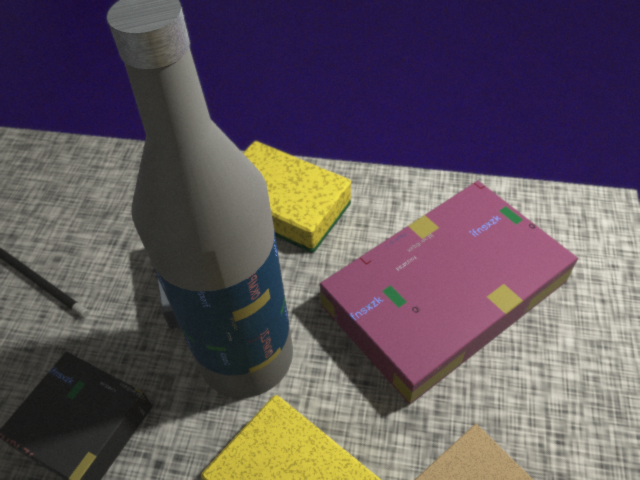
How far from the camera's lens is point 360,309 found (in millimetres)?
464

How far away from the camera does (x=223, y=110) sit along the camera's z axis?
2092 mm

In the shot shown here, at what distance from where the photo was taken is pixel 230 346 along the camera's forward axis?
39.6cm

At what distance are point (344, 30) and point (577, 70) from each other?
2.847ft

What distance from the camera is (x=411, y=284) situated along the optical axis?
47.6 cm

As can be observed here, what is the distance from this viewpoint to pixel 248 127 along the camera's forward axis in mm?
2034

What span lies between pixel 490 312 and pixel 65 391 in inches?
12.56

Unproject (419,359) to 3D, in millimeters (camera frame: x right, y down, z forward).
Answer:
(72, 86, 437)

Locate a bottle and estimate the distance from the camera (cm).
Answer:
(202, 211), 30.4 cm

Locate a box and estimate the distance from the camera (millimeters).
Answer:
(444, 287), 473 millimeters

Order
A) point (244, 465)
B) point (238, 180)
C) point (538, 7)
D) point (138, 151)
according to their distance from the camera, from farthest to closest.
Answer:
point (538, 7)
point (138, 151)
point (244, 465)
point (238, 180)

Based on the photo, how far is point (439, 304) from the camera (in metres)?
0.46

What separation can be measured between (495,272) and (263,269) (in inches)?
8.34

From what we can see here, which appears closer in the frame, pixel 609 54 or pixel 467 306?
pixel 467 306

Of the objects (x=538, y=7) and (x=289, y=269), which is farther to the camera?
(x=538, y=7)

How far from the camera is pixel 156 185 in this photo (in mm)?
300

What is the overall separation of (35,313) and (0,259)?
0.08 metres

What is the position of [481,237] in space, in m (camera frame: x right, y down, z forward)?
(0.134, -0.002, 0.502)

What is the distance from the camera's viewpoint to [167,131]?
0.28 meters
